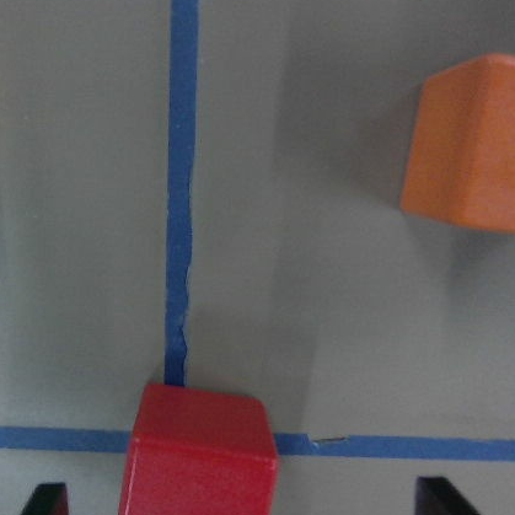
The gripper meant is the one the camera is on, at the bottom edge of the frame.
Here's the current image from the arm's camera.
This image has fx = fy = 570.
<question>Fingertips to the orange block at 497,160, what's the distance, in m?</question>
<answer>Approximately 0.120m</answer>
<question>Robot, how far forward along the gripper's pointing direction is the red block at 202,455 from your fingertips, in m?</question>
<answer>Approximately 0.024m</answer>
<question>Side offset from my fingertips to the red block at 202,455, in m?</question>
<answer>Left: 0.010m</answer>
